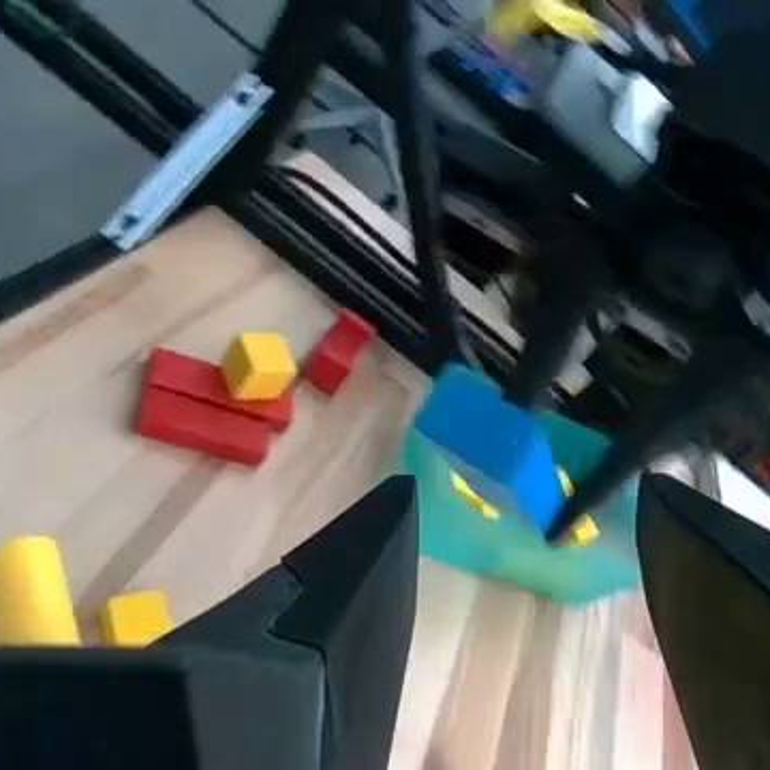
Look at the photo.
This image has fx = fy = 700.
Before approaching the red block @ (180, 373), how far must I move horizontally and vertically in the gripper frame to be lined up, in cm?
left: 17.2 cm, down: 7.6 cm
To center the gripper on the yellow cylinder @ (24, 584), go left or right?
left
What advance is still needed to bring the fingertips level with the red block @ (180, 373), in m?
0.281 m
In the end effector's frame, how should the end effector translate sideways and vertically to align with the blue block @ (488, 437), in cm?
left: 0.3 cm, down: 2.1 cm
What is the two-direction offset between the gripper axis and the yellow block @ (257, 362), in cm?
left: 12.6 cm, down: 6.9 cm
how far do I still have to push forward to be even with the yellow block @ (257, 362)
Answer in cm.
27.9 cm
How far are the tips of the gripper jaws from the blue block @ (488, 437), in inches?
3.0 in
